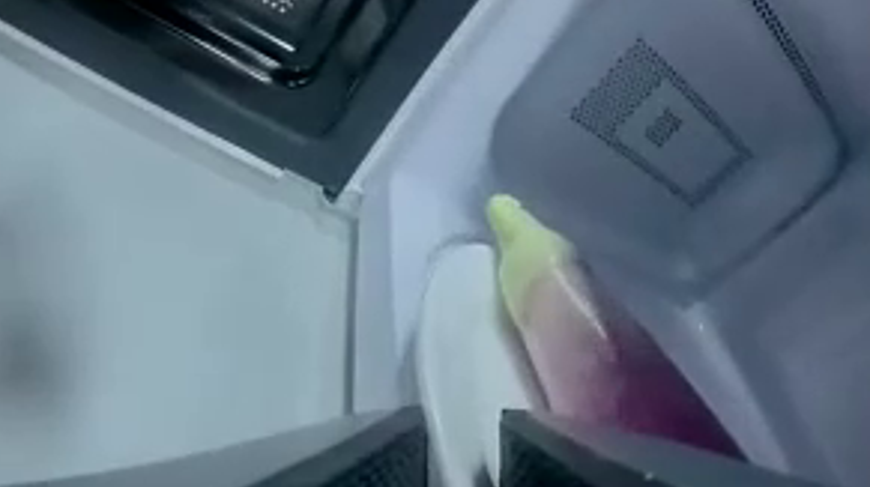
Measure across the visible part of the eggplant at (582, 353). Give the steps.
Real span ≈ 3.7 cm
Endpoints: (541, 390), (627, 315)
Span in the image = √((627 - 541)² + (390 - 315)²) = 114 px
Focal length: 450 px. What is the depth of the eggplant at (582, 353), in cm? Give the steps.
Depth = focal length × real span / span in the image = 450 × 3.7 / 114 = 14.6 cm
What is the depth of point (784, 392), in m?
0.256
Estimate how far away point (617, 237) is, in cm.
28.2
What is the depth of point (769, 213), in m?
0.290
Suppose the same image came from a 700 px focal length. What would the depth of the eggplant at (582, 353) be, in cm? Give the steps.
Depth = focal length × real span / span in the image = 700 × 3.7 / 114 = 22.7 cm
